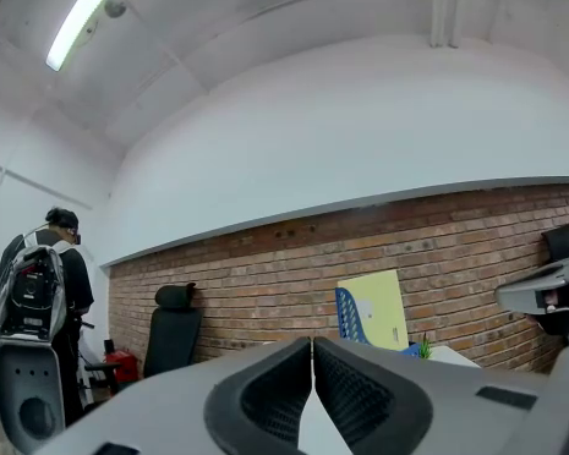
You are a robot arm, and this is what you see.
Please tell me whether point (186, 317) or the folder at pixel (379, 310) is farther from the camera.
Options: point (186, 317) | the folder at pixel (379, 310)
point (186, 317)
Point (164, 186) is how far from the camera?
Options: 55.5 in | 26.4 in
55.5 in
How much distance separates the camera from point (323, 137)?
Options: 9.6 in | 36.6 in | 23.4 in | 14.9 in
36.6 in
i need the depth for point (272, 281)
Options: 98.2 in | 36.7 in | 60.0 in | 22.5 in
36.7 in
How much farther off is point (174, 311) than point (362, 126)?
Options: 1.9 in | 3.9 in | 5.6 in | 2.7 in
5.6 in
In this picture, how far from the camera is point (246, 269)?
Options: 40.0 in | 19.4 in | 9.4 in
40.0 in
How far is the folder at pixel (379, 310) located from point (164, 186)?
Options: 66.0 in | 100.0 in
66.0 in
